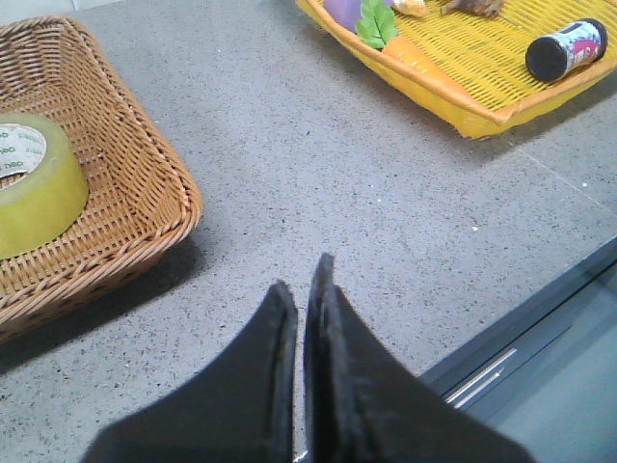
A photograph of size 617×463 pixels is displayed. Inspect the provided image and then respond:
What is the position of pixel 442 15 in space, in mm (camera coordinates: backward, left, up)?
(-612, -172, 249)

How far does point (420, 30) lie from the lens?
58.7cm

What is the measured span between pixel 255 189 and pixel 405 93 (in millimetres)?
180

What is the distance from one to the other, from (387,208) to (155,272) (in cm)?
19.1

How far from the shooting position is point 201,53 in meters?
0.568

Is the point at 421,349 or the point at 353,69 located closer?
the point at 421,349

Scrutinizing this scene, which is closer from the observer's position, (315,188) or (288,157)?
(315,188)

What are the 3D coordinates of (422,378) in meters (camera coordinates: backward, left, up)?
(-0.301, -0.072, -0.107)

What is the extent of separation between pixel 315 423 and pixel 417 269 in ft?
0.922

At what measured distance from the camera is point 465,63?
536mm

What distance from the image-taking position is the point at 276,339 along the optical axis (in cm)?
8.8

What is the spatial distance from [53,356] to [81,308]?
0.036 m

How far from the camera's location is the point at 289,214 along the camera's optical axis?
1.286ft

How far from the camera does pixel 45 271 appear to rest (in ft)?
1.111

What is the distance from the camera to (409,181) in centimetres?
41.7

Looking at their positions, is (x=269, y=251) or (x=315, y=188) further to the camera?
(x=315, y=188)

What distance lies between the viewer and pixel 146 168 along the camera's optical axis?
0.361 metres

